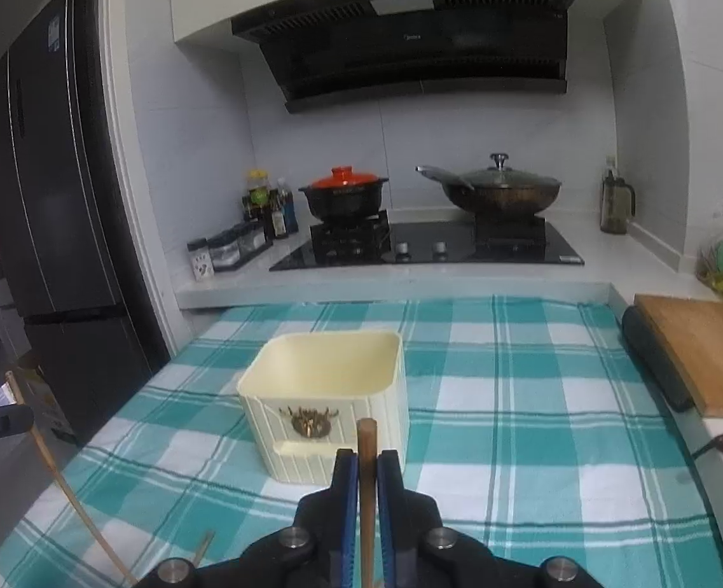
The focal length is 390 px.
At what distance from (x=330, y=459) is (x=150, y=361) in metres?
0.833

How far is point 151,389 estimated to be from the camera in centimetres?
60.9

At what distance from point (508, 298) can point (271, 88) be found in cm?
107.3

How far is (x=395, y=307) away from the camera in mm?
772

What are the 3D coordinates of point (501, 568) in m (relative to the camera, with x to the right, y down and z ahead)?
(0.029, 0.054, 0.060)

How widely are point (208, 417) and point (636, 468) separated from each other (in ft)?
1.840

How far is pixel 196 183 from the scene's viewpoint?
1.023 metres

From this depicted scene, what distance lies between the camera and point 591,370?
49.6 centimetres

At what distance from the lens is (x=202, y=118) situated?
1029 millimetres

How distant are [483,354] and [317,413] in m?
0.335

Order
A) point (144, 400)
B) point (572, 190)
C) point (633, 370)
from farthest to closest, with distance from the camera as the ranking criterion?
point (572, 190) → point (144, 400) → point (633, 370)

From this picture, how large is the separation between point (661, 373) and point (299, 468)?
1.545ft

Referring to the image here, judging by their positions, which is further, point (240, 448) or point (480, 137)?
point (480, 137)

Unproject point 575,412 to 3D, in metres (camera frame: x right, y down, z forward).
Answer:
(0.269, 0.140, 0.421)

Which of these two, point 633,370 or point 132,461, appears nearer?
point 132,461

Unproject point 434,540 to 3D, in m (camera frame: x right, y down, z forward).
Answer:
(0.015, 0.049, 0.067)

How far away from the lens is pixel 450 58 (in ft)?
3.087

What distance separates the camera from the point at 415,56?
95.7 cm

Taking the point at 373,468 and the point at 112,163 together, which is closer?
the point at 373,468

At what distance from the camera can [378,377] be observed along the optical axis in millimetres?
441

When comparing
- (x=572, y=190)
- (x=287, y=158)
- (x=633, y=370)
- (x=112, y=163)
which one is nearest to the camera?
(x=633, y=370)

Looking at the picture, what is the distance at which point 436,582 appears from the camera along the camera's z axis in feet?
0.196

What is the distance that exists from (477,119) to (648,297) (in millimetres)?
810
